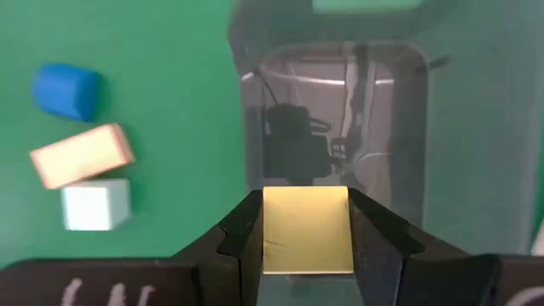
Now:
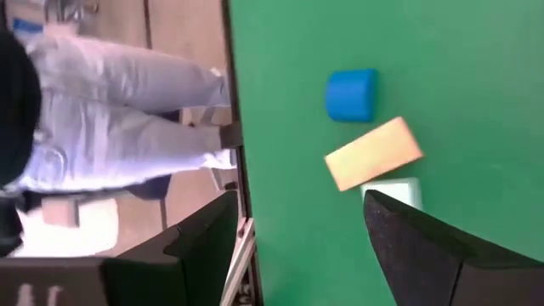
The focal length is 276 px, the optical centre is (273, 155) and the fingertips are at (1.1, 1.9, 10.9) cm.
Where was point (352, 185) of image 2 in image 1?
[61, 183]
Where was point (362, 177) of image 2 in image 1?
[72, 176]
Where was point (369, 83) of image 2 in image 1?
[86, 85]
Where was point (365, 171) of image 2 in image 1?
[76, 171]
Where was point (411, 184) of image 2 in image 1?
[119, 185]
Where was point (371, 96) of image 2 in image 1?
[89, 96]
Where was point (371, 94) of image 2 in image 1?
[88, 95]
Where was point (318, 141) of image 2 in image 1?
[24, 134]
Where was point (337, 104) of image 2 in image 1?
[48, 99]
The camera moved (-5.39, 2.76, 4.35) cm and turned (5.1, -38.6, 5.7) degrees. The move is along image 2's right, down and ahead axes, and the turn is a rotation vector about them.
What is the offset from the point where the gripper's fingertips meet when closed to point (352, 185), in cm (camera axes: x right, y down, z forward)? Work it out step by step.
Same point in image 1: (61, 183)
Lens distortion: small
With the camera's turn undone = (61, 183) rotated by (-5.1, 38.6, -5.7) degrees = (281, 209)
Shift in x = 281 − 352 = -71 px
Pixels from centre = 281 − 273 = 8 px
Depth = (focal length × move right − pixels from centre × move ahead) / shift = (276 × (-5.39) − 8 × 4.35) / (-71) = (-1487.64 − 34.8) / (-71) = -1522.44 / (-71) = 21.4 cm
Right of the camera = (x − centre x) × depth / focal length = (352 − 273) × 21.4 / 276 = 6.1 cm
Down from the camera = (y − centre y) × depth / focal length = (185 − 155) × 21.4 / 276 = 2.3 cm
From the fingertips = (right, down, depth) − fingertips = (6.1, 2.3, 21.4) − (1.1, 1.9, 10.9) = (5.0, 0.4, 10.5) cm
Between the fingers? no
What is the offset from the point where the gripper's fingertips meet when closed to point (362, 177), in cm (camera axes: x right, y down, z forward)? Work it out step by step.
Same point in image 1: (72, 176)
Lens distortion: small
With the camera's turn undone = (72, 176) rotated by (-5.1, 38.6, -5.7) degrees = (288, 203)
Shift in x = 288 − 362 = -74 px
Pixels from centre = 288 − 273 = 15 px
Depth = (focal length × move right − pixels from centre × move ahead) / shift = (276 × (-5.39) − 15 × 4.35) / (-74) = (-1487.64 − 65.25) / (-74) = -1552.89 / (-74) = 21.0 cm
Right of the camera = (x − centre x) × depth / focal length = (362 − 273) × 21.0 / 276 = 6.8 cm
Down from the camera = (y − centre y) × depth / focal length = (177 − 155) × 21.0 / 276 = 1.7 cm
From the fingertips = (right, down, depth) − fingertips = (6.8, 1.7, 21.0) − (1.1, 1.9, 10.9) = (5.7, -0.2, 10.1) cm
Between the fingers? no
